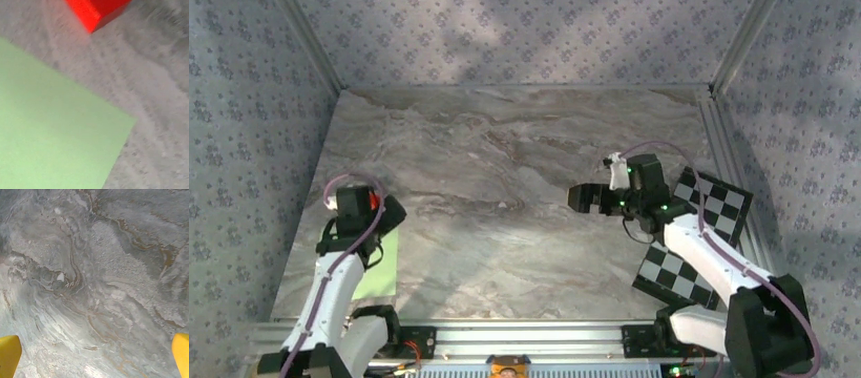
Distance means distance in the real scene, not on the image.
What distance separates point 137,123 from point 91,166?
0.138 ft

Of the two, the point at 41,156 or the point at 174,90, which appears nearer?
the point at 41,156

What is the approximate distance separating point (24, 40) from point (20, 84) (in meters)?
0.030

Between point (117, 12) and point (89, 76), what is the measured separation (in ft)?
0.151

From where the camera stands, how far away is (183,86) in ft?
0.650

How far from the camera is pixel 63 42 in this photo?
0.599 ft

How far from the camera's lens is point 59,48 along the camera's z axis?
0.596ft

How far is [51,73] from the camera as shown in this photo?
0.585 ft

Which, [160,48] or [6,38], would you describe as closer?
[6,38]

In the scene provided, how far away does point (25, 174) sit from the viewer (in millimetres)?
168

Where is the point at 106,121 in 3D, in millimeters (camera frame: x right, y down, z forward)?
(8, 18, 183)

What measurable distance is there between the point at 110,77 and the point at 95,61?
1.5 cm

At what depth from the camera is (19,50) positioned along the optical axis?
6.91 inches

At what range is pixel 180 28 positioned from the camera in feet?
0.668

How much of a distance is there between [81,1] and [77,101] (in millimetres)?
64

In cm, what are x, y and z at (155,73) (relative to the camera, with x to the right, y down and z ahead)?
(4.4, -1.5, 19.4)

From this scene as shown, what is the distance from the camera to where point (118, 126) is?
184 millimetres

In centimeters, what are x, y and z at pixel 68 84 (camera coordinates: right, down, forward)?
(-1.7, -0.7, 18.0)

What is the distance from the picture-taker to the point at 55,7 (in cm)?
18.4

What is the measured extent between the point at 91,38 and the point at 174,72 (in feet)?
0.215
